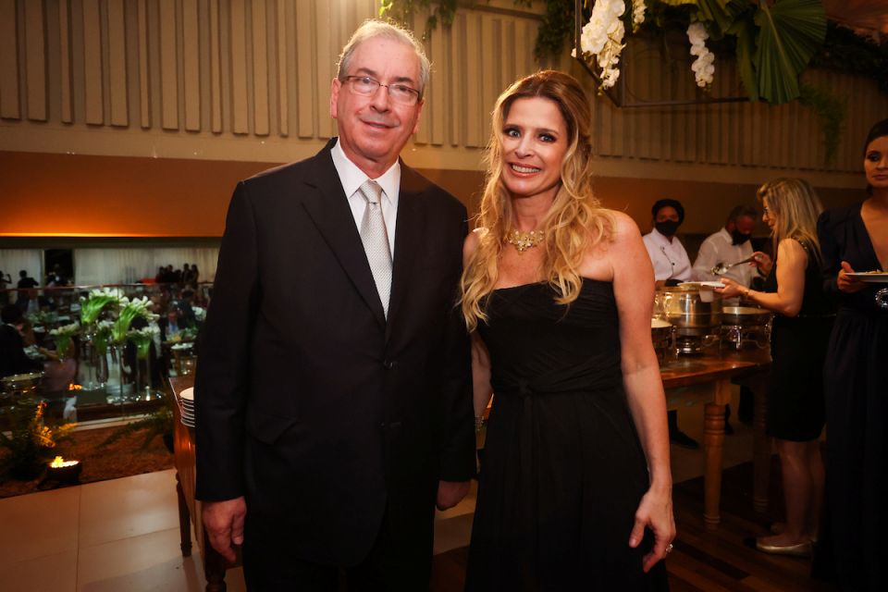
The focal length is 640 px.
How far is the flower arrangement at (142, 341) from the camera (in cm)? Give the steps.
Edges: (144, 326), (144, 359)
Actual span: about 22.4 cm
Span in pixels = 359 - 326 = 33 px
Distance from the camera = focal length * actual span / span in pixels = 640 * 22.4 / 33 = 434.4 cm
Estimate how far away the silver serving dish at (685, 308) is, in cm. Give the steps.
Edges: (656, 306), (722, 306)
Actual span: about 32.6 cm
Span in pixels = 722 - 656 = 66 px
Distance from the camera = focal length * actual span / span in pixels = 640 * 32.6 / 66 = 316.1 cm
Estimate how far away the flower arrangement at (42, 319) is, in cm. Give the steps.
Edges: (25, 317), (59, 319)
Actual span: about 21.7 cm
Span in pixels = sqrt((59 - 25)^2 + (319 - 317)^2) = 34 px
Distance from the camera = focal length * actual span / span in pixels = 640 * 21.7 / 34 = 408.5 cm
